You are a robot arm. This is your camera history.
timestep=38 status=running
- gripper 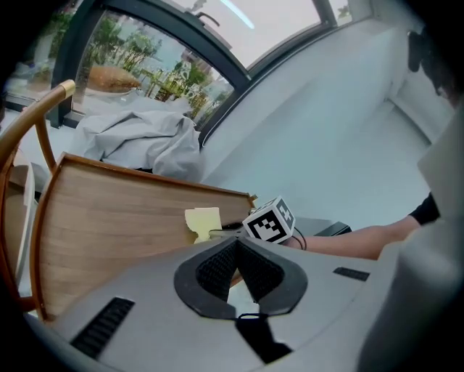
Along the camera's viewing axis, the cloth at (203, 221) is 258 mm out.
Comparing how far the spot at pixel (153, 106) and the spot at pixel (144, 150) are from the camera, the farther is the spot at pixel (153, 106).
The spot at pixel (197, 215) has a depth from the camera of 255 mm.
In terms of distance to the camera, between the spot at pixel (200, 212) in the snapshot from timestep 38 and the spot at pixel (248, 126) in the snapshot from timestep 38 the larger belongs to the spot at pixel (248, 126) in the snapshot from timestep 38.
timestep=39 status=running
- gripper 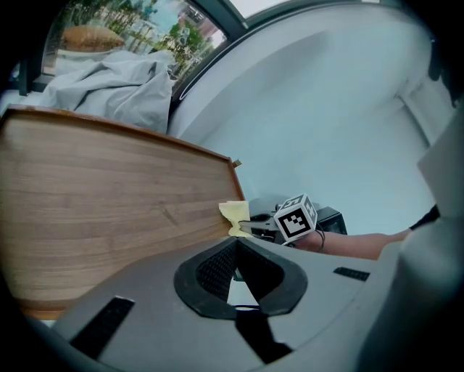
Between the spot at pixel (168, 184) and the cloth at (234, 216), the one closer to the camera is the spot at pixel (168, 184).
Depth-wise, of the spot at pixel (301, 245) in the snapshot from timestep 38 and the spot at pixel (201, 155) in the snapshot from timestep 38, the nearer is the spot at pixel (301, 245) in the snapshot from timestep 38.
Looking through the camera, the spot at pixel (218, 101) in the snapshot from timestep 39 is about 332 mm away.
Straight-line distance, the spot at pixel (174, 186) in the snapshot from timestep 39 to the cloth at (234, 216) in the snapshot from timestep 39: 174 mm.
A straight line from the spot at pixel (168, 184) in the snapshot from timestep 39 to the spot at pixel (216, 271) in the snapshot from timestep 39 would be 189 mm long.
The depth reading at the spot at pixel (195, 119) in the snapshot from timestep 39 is 368 mm.
